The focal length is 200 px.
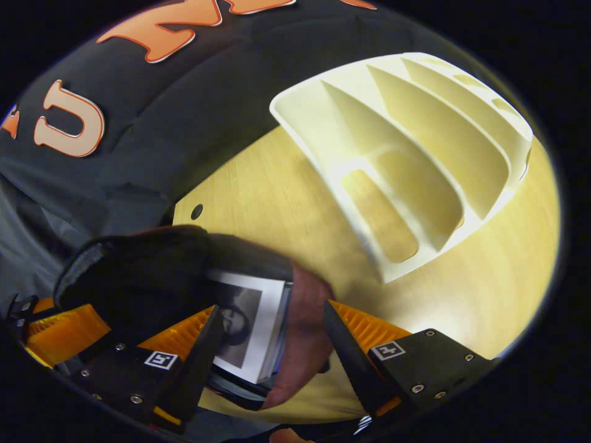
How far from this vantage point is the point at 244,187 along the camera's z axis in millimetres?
454

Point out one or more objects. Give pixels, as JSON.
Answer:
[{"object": "bag", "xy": [306, 332]}, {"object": "white bookshelf", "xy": [410, 154]}, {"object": "black-and-white cover", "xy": [250, 326]}]

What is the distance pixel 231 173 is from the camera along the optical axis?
1.698ft

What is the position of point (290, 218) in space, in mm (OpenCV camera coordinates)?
(-9, -7, 345)

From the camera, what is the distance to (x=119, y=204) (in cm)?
47.8

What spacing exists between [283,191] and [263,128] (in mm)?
246

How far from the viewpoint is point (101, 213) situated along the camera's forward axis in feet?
1.430

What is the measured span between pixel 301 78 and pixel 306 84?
273 mm

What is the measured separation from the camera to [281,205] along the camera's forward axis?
37.1 centimetres

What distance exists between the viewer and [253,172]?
1.534ft

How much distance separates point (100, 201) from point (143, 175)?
0.225 meters

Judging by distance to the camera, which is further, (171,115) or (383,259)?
(171,115)

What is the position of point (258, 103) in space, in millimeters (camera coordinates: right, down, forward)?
(-75, -328, 401)

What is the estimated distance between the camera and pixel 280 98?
194 millimetres

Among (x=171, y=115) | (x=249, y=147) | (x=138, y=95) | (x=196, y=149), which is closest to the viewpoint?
(x=138, y=95)

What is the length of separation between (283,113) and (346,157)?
5.35 inches

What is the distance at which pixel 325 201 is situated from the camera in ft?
1.068
